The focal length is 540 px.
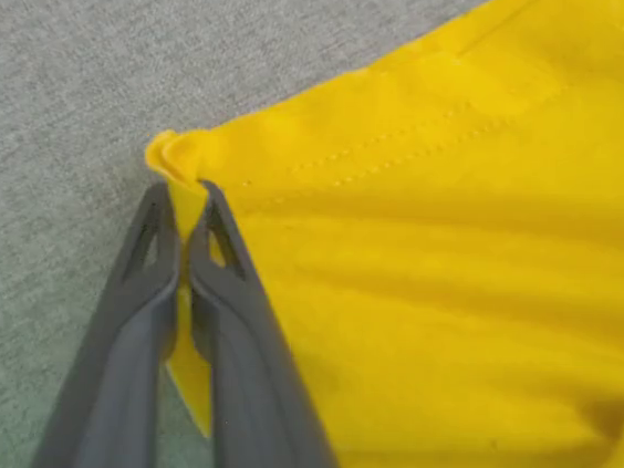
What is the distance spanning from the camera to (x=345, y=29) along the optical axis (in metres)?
0.114

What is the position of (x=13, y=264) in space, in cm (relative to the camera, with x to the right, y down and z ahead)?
(-5.3, 0.6, 9.0)

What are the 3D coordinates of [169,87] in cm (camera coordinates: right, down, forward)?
(-2.7, -2.9, 10.2)

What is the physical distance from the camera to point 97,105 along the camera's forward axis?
3.87 inches

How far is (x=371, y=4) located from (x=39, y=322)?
0.303 ft

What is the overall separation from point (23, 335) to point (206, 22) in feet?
0.234

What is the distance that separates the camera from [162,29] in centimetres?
10.4

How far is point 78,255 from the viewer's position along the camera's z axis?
0.093m

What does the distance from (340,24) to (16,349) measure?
3.55 inches

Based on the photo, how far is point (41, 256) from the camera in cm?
9.2

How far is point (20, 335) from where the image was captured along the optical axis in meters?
0.089

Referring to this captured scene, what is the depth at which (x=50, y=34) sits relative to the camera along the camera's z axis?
0.099m

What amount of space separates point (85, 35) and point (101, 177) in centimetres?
3.2

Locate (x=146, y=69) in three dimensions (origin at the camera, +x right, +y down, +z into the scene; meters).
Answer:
(-0.032, -0.033, 0.102)

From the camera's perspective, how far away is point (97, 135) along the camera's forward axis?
3.83 inches

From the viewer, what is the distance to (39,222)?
92mm
